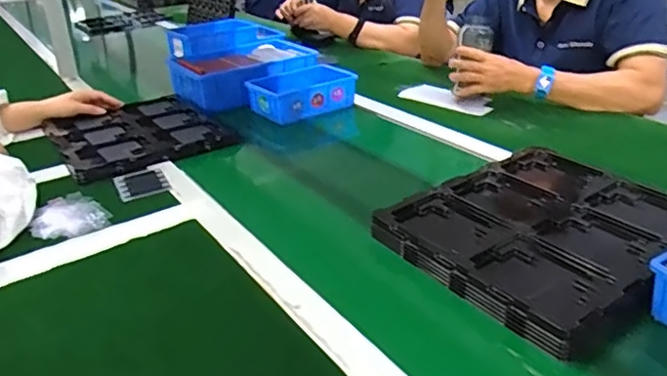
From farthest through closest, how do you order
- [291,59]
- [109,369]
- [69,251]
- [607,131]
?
[291,59] > [607,131] > [69,251] > [109,369]

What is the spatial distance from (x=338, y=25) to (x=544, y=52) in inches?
25.88

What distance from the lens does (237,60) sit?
1.319m

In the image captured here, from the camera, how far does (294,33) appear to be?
173.7cm

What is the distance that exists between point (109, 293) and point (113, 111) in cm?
62.7

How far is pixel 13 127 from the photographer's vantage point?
1.113m

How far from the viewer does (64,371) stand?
549mm

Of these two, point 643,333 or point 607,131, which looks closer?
point 643,333

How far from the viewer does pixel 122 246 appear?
2.454ft

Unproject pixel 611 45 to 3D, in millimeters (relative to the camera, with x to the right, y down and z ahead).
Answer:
(578, -297, 1176)

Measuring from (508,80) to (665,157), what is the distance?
31.9 centimetres

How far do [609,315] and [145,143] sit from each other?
807mm

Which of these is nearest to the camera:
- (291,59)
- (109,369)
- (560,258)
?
(109,369)

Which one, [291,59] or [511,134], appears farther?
[291,59]

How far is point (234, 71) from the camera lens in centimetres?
120.2

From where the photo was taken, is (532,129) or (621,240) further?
(532,129)

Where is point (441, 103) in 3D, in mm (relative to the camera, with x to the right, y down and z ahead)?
(235, -185, 1235)

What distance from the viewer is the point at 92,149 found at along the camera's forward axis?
101.0 centimetres

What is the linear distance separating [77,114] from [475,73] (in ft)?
2.623

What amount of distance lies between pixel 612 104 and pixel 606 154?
186mm

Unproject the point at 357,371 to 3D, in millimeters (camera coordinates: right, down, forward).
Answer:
(23, 166, 538)

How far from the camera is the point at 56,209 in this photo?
83.8 cm

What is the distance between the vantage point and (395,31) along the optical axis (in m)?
1.635
